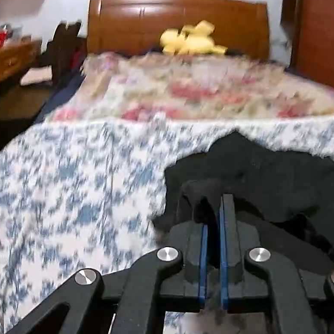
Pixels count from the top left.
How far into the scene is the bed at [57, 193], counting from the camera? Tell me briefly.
Around 52.4 cm.
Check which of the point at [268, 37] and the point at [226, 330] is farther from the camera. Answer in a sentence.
The point at [268, 37] is the farther one.
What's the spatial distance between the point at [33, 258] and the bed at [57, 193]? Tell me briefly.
Somewhere around 18.3 cm.
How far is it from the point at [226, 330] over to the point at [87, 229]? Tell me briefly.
About 27.7 cm, straight-line.
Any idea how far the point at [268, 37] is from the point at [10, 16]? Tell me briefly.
Around 208.6 cm.
